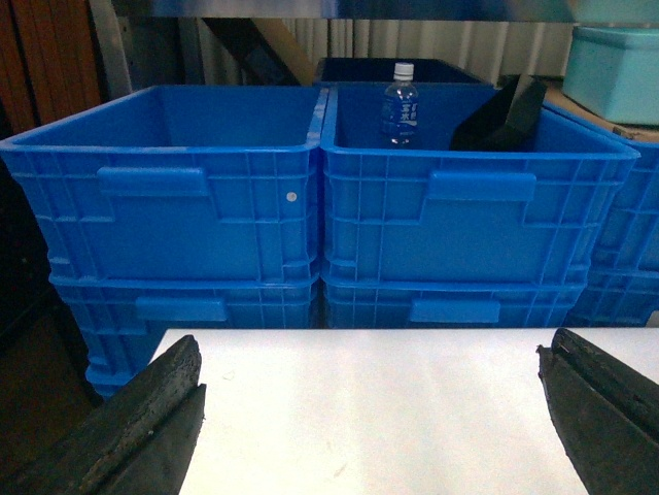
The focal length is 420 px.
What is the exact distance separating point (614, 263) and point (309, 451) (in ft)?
1.384

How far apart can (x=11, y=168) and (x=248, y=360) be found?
30.4 centimetres

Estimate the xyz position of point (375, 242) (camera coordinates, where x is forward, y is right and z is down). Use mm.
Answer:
(450, 40, -16)

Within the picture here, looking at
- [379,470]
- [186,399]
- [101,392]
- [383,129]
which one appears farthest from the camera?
[383,129]

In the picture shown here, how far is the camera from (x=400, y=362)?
0.443 meters

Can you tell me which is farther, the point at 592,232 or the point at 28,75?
the point at 28,75

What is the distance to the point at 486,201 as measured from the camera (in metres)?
0.422

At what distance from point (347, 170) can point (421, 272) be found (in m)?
0.148

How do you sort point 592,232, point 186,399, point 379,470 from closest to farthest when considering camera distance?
point 186,399
point 379,470
point 592,232

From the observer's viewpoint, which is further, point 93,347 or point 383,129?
point 383,129

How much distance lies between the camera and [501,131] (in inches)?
23.35

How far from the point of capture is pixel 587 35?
58.9 centimetres

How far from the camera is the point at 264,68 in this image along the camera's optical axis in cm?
116.9

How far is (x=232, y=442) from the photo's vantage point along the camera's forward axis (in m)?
0.359

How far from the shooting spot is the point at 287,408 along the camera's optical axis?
1.281 feet

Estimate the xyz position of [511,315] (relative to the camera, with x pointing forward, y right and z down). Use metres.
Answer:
(0.500, 0.208, 0.070)

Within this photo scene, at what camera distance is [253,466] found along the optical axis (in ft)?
1.114

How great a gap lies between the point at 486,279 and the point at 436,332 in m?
0.084

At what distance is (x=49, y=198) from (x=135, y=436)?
0.438 metres

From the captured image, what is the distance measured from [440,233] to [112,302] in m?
0.380

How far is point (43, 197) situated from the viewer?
16.39 inches

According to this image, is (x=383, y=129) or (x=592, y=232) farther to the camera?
(x=383, y=129)

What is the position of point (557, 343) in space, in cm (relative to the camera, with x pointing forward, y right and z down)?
(9.8, 5.2, 2.1)
